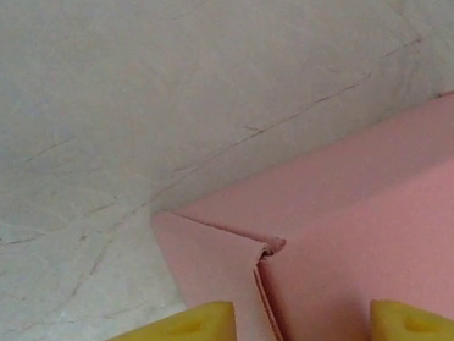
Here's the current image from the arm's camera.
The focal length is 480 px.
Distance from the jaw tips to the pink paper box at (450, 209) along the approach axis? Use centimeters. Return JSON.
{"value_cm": 2.2}
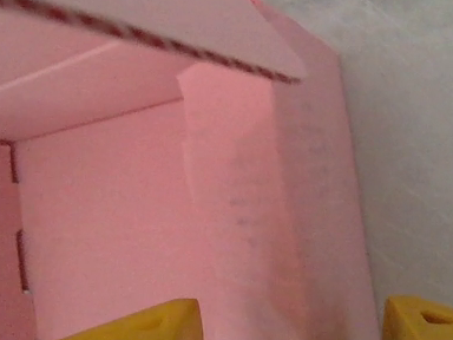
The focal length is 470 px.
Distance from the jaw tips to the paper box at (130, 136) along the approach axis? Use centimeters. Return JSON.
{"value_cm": 7.8}
